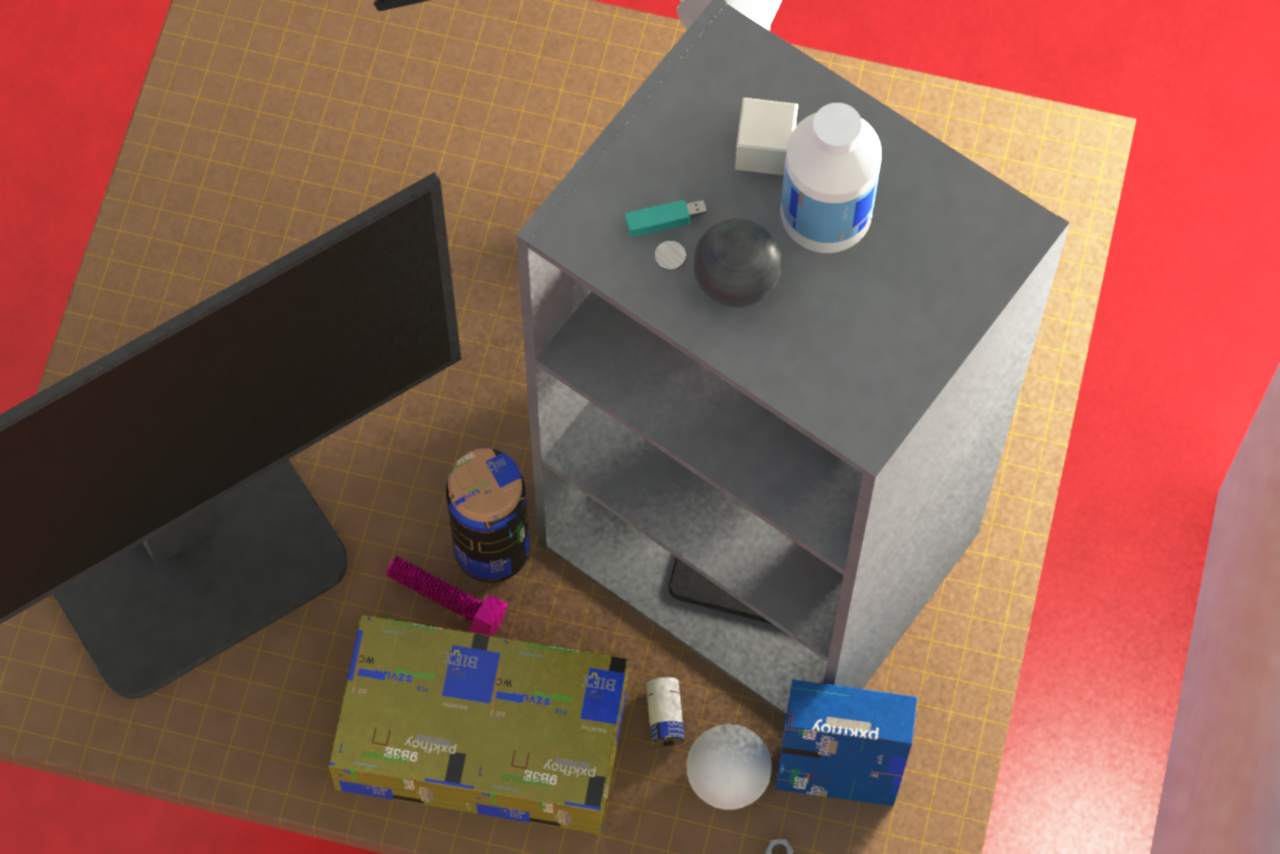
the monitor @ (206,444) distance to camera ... 2.4 m.
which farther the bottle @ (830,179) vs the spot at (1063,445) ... The spot at (1063,445).
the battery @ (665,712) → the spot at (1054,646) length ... 1.0 m.
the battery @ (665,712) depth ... 2.5 m.
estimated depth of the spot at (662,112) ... 2.1 m.
